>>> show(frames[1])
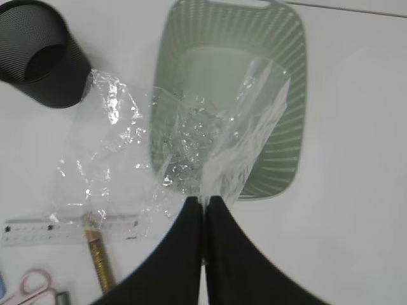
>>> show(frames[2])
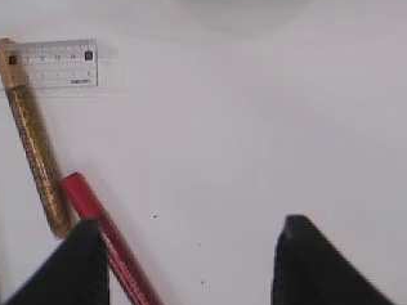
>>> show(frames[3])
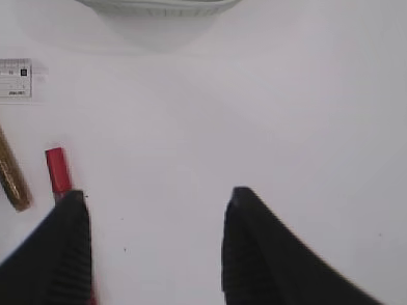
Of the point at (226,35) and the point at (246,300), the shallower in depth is the point at (246,300).
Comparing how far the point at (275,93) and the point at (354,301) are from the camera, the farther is the point at (275,93).
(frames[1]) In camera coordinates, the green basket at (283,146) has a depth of 343 mm.
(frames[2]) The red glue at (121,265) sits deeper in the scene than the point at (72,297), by 304 mm.
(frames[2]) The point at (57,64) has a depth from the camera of 399 mm.
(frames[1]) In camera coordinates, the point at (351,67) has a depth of 424 mm.
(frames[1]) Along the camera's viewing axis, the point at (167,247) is 82 mm out.
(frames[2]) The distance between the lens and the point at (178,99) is 395 mm.
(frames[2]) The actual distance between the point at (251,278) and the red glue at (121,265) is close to 80 mm.
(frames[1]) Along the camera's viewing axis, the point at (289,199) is 395 mm out.
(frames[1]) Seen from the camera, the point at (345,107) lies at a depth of 416 mm.
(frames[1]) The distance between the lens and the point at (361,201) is 402 mm.
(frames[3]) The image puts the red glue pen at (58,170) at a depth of 378 mm.
